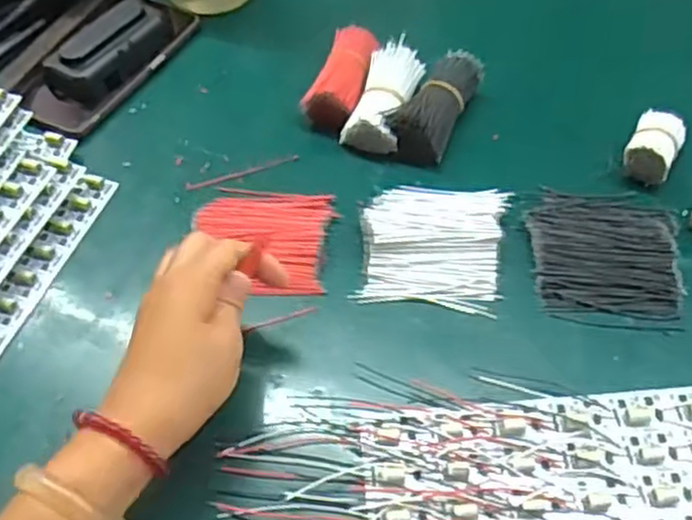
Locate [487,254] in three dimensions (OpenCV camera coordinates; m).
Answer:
(0.092, -0.003, 0.467)

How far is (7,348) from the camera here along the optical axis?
17.65 inches

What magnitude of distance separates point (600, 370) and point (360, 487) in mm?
158

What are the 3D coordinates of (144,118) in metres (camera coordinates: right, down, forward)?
(-0.158, -0.111, 0.565)

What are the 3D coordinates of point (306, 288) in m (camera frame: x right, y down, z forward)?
(-0.026, 0.019, 0.462)

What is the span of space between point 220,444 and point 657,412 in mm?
246

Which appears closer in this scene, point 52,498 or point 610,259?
point 52,498

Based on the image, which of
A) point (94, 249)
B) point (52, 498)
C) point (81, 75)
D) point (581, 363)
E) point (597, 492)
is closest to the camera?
point (52, 498)

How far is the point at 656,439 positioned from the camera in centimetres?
39.7

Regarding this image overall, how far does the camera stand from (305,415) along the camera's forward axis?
41.3 centimetres

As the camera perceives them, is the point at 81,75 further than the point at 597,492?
Yes

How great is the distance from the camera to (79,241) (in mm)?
497

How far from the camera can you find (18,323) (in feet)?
1.513

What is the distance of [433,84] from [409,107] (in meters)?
0.030

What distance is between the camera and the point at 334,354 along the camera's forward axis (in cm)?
43.6

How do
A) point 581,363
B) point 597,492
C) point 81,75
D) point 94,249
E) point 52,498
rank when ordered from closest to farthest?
point 52,498
point 597,492
point 581,363
point 94,249
point 81,75

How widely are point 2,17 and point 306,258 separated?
34.8 centimetres

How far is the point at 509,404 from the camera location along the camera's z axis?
1.351ft

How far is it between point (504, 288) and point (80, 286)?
0.277 metres

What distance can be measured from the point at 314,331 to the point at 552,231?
170 millimetres

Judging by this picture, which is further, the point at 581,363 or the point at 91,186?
the point at 91,186

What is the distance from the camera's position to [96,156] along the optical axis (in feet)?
1.766

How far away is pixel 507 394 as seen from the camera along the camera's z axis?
41.5cm
